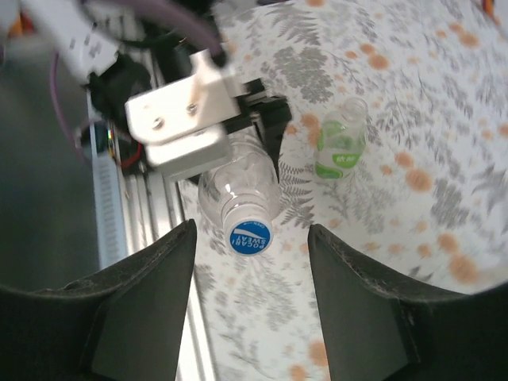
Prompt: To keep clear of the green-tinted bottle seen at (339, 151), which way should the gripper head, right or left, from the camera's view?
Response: left

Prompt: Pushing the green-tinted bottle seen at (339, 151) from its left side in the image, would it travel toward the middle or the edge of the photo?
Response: the edge

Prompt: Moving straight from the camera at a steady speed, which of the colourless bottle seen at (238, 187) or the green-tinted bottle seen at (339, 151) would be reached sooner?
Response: the colourless bottle

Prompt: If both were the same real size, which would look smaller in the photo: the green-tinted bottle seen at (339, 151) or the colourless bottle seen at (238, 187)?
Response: the green-tinted bottle

